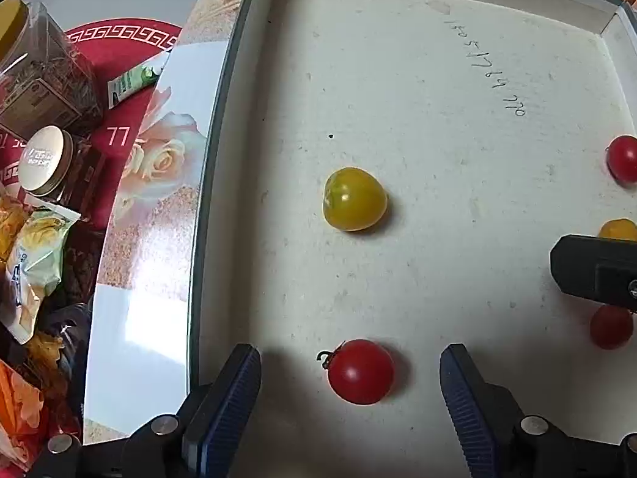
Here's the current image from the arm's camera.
Edge to edge, the red cherry tomato at pixel 361,367 spans 0.021 meters.
Comparing the white tray and the red cherry tomato at pixel 361,367, the smaller distance from the camera belongs to the red cherry tomato.
